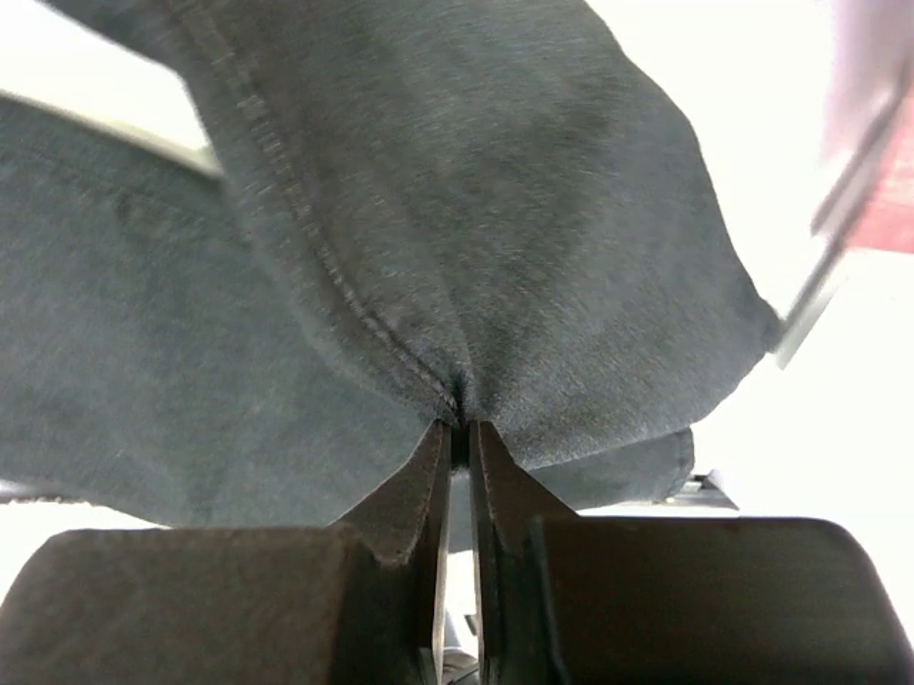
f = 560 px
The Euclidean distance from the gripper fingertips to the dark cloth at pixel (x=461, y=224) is 2.9 inches.
